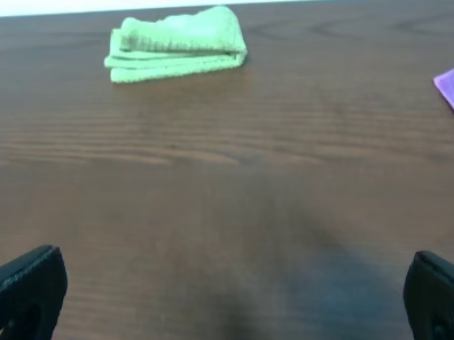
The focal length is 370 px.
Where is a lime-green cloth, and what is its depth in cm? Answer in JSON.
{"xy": [181, 45], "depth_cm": 42.4}
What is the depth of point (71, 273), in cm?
25.7
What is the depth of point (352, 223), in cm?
26.9
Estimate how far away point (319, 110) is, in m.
0.371
